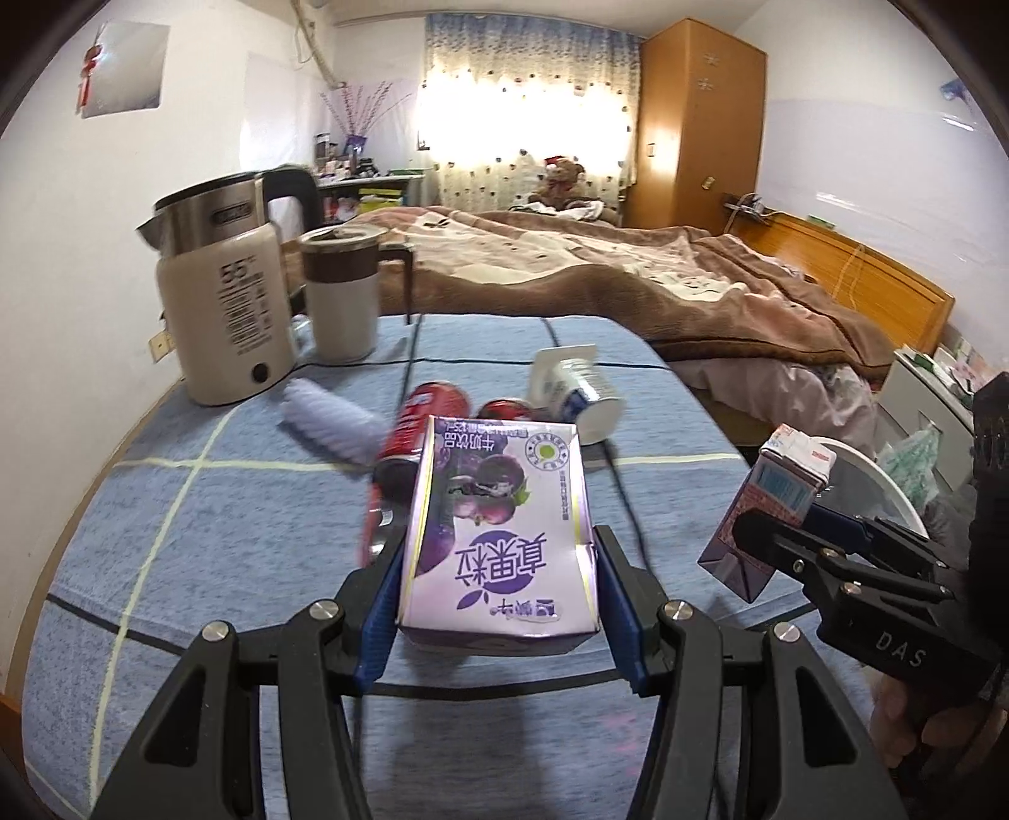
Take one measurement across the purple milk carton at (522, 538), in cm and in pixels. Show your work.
Physical size ≈ 5.1 cm
Opposite edges: (406, 532), (593, 542)
Apparent size = √((593 − 406)² + (542 − 532)²) = 187 px
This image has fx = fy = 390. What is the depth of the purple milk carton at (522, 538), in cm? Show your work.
Depth = focal length × physical size ÷ apparent size = 390 × 5.1 ÷ 187 = 10.6 cm
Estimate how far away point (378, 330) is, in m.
0.405
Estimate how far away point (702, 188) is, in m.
1.619
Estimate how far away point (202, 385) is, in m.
0.304
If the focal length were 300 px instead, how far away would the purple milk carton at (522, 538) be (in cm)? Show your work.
Depth = focal length × physical size ÷ apparent size = 300 × 5.1 ÷ 187 = 8.2 cm
